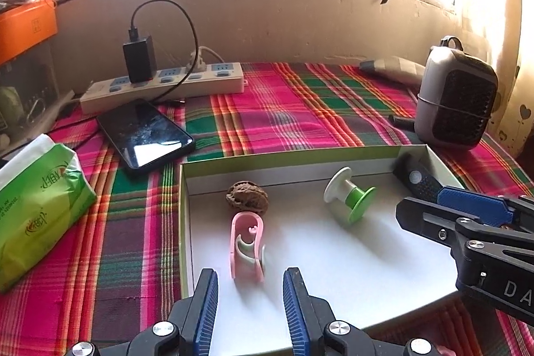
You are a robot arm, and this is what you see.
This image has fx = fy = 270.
### Moving leftward in the image from the green tissue pack at (22, 210), is the gripper heading toward or away from the walnut at (246, 196)?
Away from

### In a frame centered on the walnut at (246, 196) with image x pointing right, is the x coordinate of the green tissue pack at (22, 210) positive or negative?
Negative

